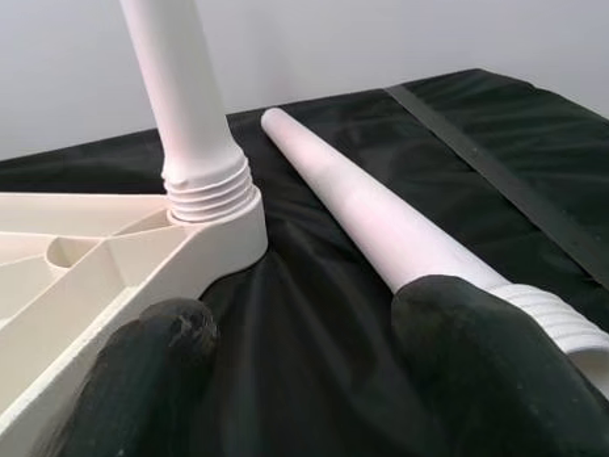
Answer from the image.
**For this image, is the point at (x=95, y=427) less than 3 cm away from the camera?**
no

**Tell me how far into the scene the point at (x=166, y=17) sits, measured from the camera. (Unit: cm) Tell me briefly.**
About 22.3 cm.

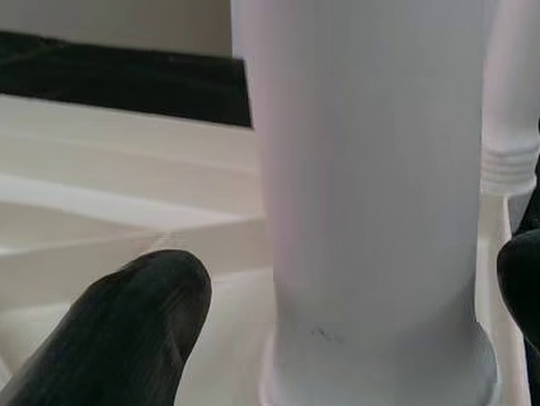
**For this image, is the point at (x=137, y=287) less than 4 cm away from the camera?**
no

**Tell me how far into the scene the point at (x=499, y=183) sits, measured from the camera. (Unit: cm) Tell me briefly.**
About 26.1 cm.

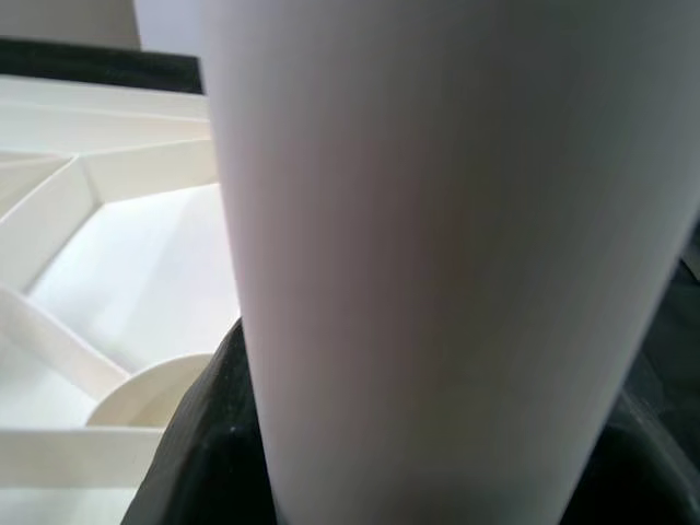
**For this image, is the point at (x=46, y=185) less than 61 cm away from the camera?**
yes

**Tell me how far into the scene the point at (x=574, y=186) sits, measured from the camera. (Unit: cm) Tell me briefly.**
About 4.1 cm.

